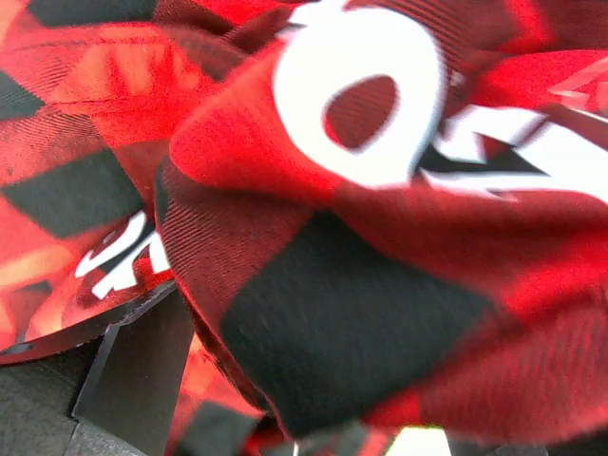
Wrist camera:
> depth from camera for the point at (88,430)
About 3.0 inches
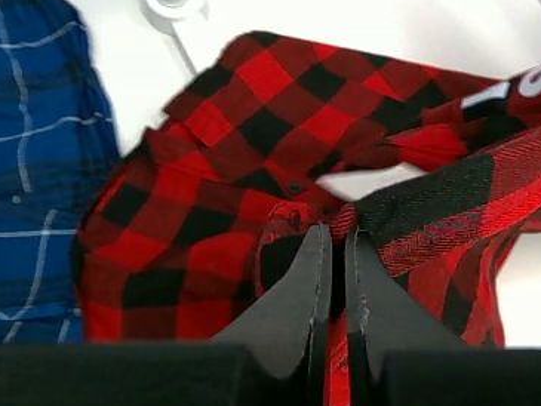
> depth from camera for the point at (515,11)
About 23.8 inches
